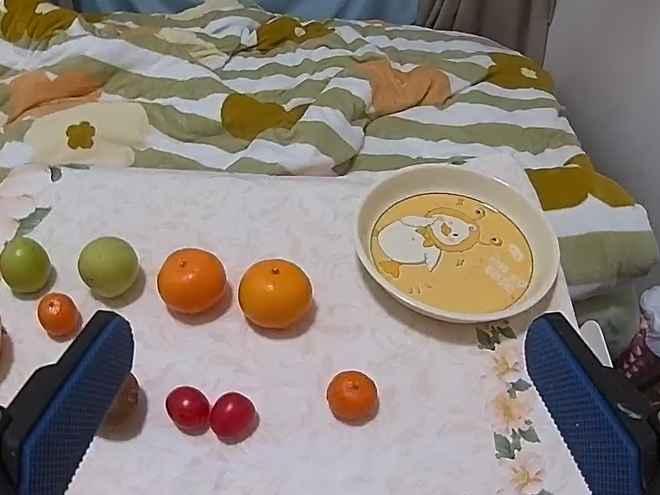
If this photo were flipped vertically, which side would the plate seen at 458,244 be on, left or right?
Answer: right
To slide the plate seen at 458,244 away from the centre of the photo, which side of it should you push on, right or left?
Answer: left
